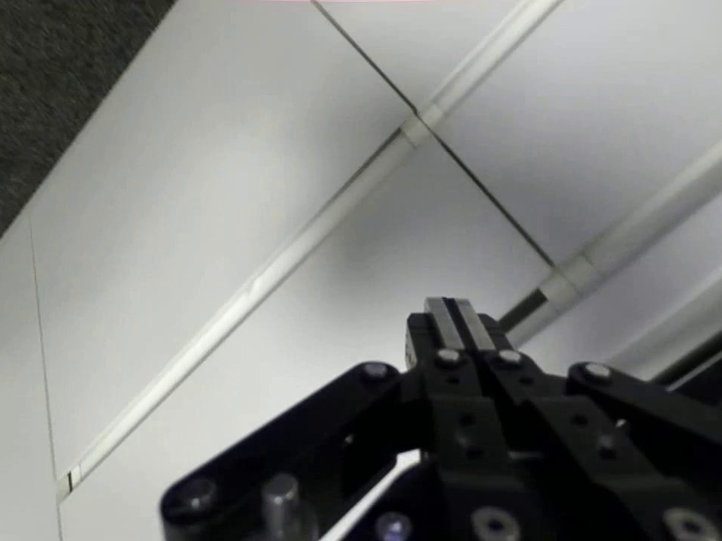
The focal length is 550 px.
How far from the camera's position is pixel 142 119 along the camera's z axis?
22.13 inches

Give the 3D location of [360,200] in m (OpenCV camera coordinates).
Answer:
(0.000, -0.048, 0.373)

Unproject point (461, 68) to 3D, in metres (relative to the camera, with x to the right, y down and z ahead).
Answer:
(0.063, -0.127, 0.348)

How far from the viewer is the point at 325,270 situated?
1.241ft

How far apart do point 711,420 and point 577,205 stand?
0.203 metres

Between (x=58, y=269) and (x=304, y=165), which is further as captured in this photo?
(x=58, y=269)

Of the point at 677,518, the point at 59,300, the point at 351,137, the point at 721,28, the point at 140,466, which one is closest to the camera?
the point at 677,518

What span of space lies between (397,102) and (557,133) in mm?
112

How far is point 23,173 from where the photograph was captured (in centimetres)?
64.6

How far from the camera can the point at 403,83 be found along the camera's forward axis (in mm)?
371

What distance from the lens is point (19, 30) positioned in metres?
0.529

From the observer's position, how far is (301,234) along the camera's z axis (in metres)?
0.395

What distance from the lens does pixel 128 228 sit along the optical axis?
0.537m

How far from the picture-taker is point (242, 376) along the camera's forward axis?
0.404 metres

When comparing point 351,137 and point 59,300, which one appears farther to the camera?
point 59,300

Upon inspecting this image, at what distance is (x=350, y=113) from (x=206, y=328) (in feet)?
0.656

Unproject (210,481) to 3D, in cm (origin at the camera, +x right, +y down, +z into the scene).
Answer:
(-2.4, 3.4, 8.7)

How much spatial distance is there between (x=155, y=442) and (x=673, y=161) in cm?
41.3

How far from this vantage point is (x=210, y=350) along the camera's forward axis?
1.407 feet

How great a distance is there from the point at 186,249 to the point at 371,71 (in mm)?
217

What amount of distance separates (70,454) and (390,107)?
0.431 meters

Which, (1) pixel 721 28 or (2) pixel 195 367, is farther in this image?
(2) pixel 195 367

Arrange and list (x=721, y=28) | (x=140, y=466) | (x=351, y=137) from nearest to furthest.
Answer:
(x=721, y=28) → (x=351, y=137) → (x=140, y=466)
